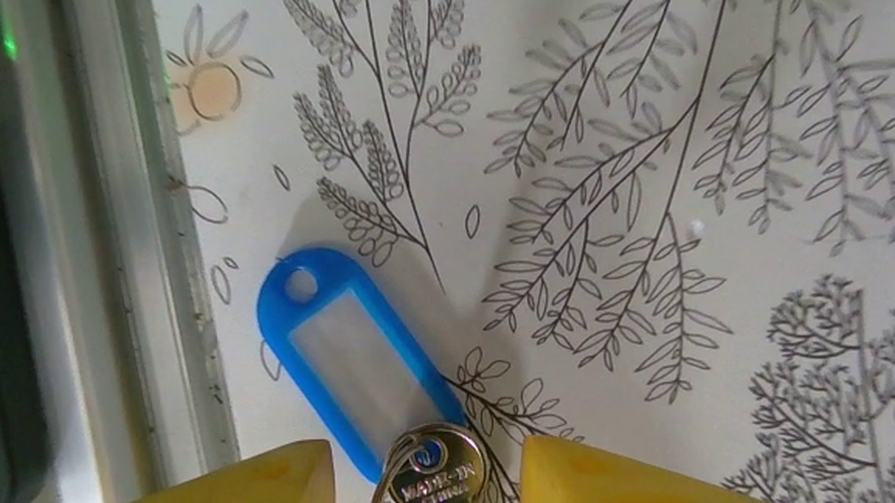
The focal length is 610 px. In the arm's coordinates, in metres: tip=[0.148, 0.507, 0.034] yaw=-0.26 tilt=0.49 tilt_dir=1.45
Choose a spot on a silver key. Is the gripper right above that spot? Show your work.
Silver key: pixel (439, 477)
Going straight down, the gripper lands at: (433, 439)
Error right in the picture: about 0.001 m
Error up in the picture: about -0.007 m
Picture right, in the arm's axes = (cos(yaw), sin(yaw)) = (cos(-0.26), sin(-0.26)) = (0.966, -0.257)
Picture up, in the arm's axes = (-sin(yaw), cos(yaw)) = (0.257, 0.966)
Move = error right * picture right + error up * picture up = 0.001 * (0.966, -0.257) + (-0.007) * (0.257, 0.966) = (-0.001, -0.007) m
New position = tip + move = (0.148, 0.507) + (-0.001, -0.007) = (0.147, 0.500) m
Distance to move = sqrt((-0.001)^2 + (-0.007)^2) = 0.007 m
Lined up (within 0.02 m)? 0.007 < 0.02, so yes
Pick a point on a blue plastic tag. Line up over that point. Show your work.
Blue plastic tag: pixel (360, 354)
Going straight down, the gripper lands at: (433, 439)
Error right in the picture: about -0.013 m
Error up in the picture: about 0.015 m
Picture right, in the arm's axes = (cos(yaw), sin(yaw)) = (cos(-0.26), sin(-0.26)) = (0.966, -0.257)
Picture up, in the arm's axes = (-sin(yaw), cos(yaw)) = (0.257, 0.966)
Move = error right * picture right + error up * picture up = -0.013 * (0.966, -0.257) + 0.015 * (0.257, 0.966) = (-0.009, 0.018) m
New position = tip + move = (0.148, 0.507) + (-0.009, 0.018) = (0.139, 0.525) m
Distance to move = sqrt((-0.009)^2 + 0.018^2) = 0.02012 m
Already lined up (within 0.02 m)? 0.02012 >= 0.02, so no
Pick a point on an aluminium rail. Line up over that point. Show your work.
Aluminium rail: pixel (120, 174)
Going straight down, the gripper lands at: (433, 439)
Error right in the picture: about -0.061 m
Error up in the picture: about 0.050 m
Picture right, in the arm's axes = (cos(yaw), sin(yaw)) = (cos(-0.26), sin(-0.26)) = (0.966, -0.257)
Picture up, in the arm's axes = (-sin(yaw), cos(yaw)) = (0.257, 0.966)
Move = error right * picture right + error up * picture up = -0.061 * (0.966, -0.257) + 0.050 * (0.257, 0.966) = (-0.046, 0.064) m
New position = tip + move = (0.148, 0.507) + (-0.046, 0.064) = (0.102, 0.571) m
Distance to move = sqrt((-0.046)^2 + 0.064^2) = 0.079 m
Already lined up (within 0.02 m)? 0.079 >= 0.02, so no
